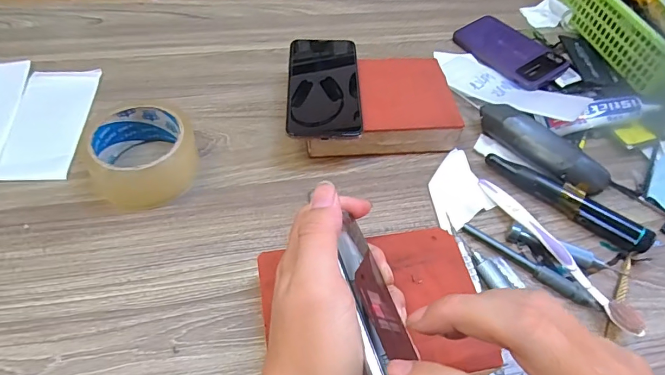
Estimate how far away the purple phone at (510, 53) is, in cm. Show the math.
Opposite edges: (464, 26), (555, 79)
Real size parallel to the image plane ≈ 14.0 cm
Size in pixels = √((555 − 464)² + (79 − 26)²) = 105 px
Focal length ≈ 430 px
Distance = focal length × real size ÷ size in pixels = 430 × 14.0 ÷ 105 = 57.3 cm
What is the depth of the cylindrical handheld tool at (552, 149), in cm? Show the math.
Opposite edges: (480, 107), (605, 187)
Real size parallel to the image plane ≈ 15.8 cm
Size in pixels = √((605 − 480)² + (187 − 107)²) = 148 px
Distance = focal length × real size ÷ size in pixels = 430 × 15.8 ÷ 148 = 45.9 cm
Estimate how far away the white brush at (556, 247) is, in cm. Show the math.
Opposite edges: (490, 182), (643, 335)
Real size parallel to the image plane ≈ 19.5 cm
Size in pixels = √((643 − 490)² + (335 − 182)²) = 216 px
Distance = focal length × real size ÷ size in pixels = 430 × 19.5 ÷ 216 = 38.8 cm
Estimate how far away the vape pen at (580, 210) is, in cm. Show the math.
Opposite edges: (485, 160), (649, 246)
Real size parallel to the image plane ≈ 18.2 cm
Size in pixels = √((649 − 485)² + (246 − 160)²) = 185 px
Distance = focal length × real size ÷ size in pixels = 430 × 18.2 ÷ 185 = 42.3 cm
